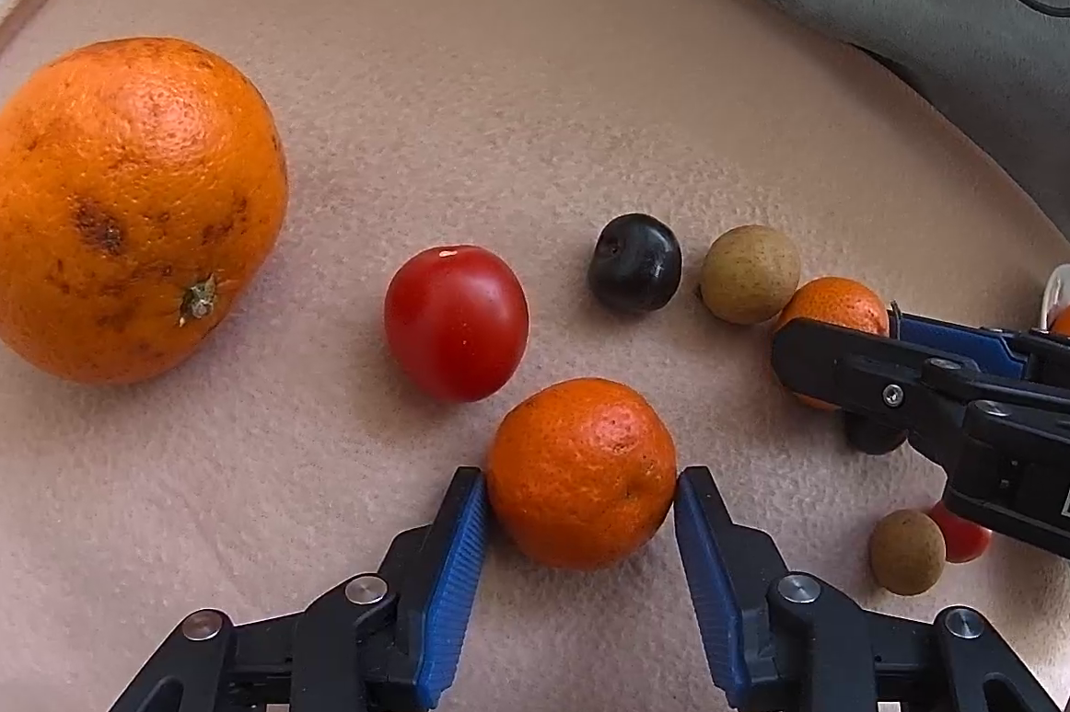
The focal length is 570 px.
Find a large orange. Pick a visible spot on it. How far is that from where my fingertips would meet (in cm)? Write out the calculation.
Where the fingertips would meet: at (583, 483), depth ≈ 13.1 cm
Large orange: at (582, 462), depth ≈ 10.4 cm
Ahead = object depth − fingertip depth = 10.4 − 13.1 = -2.7 cm
Right of the fingertips ≈ 0.0 cm
Down from the fingertips ≈ -1.1 cm
Total distance = √(ahead² + right² + down²) = √((-2.7)² + 0.0² + (-1.1)²) = 2.9 cm
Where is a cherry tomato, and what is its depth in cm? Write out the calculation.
Location: (454, 304)
Edges: (456, 246), (456, 400)
Apparent size = 400 − 246 = 154 px
Real size ≈ 3.2 cm
Distance from the camera = focal length × real size / apparent size = 570 × 3.2 / 154 = 11.8 cm
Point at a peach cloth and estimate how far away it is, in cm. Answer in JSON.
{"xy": [480, 54], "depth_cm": 15.6}
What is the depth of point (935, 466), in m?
0.175
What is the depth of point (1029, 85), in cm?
17.2
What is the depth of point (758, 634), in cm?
7.1
